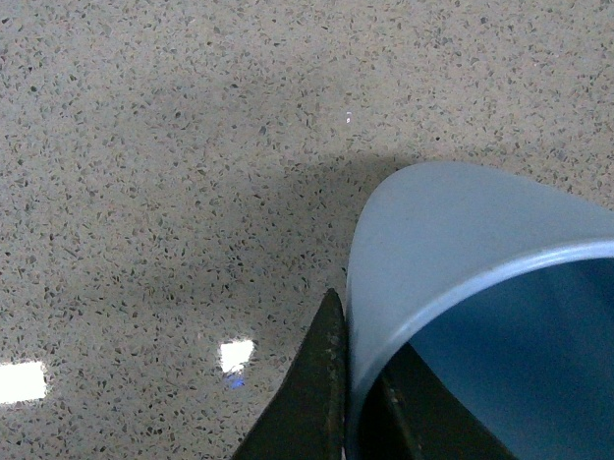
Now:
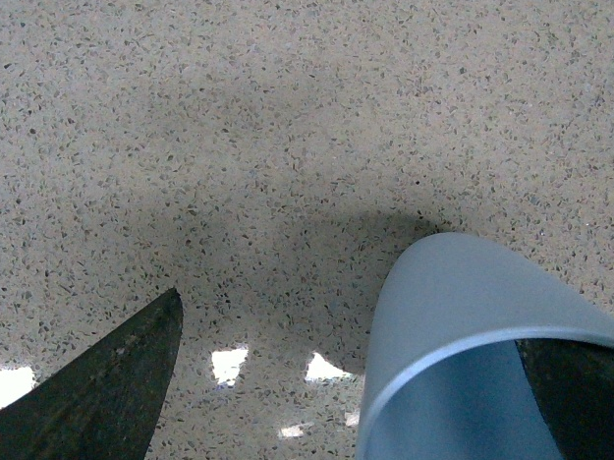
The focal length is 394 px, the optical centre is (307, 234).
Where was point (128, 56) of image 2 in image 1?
[131, 10]
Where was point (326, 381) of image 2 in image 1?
hidden
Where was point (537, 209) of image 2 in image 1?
[565, 166]
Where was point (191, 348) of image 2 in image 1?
[202, 313]
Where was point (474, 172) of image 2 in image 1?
[498, 127]
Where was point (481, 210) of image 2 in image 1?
[506, 167]
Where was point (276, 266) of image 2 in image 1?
[290, 227]
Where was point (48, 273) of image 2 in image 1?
[53, 237]
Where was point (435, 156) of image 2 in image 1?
[456, 111]
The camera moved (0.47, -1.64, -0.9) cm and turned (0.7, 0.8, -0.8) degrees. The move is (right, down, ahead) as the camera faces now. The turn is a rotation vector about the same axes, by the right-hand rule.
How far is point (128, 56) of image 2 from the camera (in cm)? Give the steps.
Match in image 1: (131, 10)
Lens distortion: small
Without the rotation = (131, 10) rotated by (-0.7, -0.8, 0.8) degrees = (129, 12)
Shift in y = 12 − 56 = -44 px
Pixels from centre = 12 − 234 = -222 px
Depth = (focal length × move down − pixels from centre × move ahead) / shift = (394 × (-1.64) − (-222) × (-0.9)) / (-44) = (-646.16 − 199.8) / (-44) = -845.96 / (-44) = 19.2 cm
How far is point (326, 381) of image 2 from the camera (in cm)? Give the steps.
Match in image 1: hidden, so can't triangulate
Depth ≈ 18.7 cm
